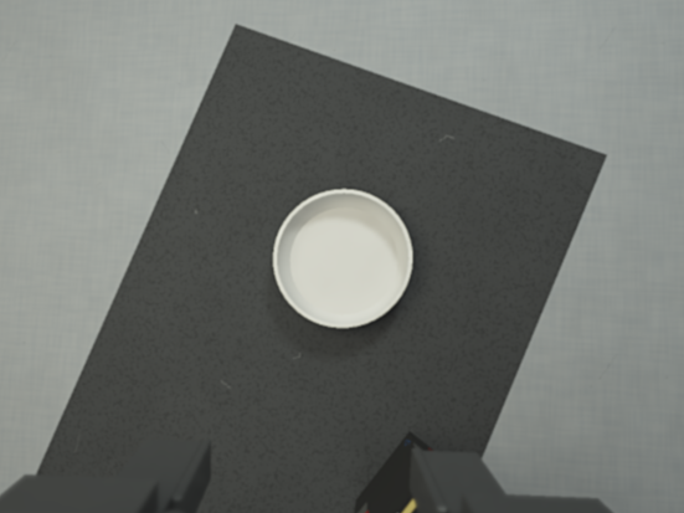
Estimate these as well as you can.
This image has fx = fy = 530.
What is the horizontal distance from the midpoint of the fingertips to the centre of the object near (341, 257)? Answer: 7.4 cm
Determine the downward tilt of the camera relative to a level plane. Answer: 81 deg
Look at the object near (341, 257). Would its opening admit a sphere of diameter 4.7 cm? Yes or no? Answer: yes
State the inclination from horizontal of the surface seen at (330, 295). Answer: 0 deg
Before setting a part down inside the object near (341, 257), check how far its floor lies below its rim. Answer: 1.4 cm
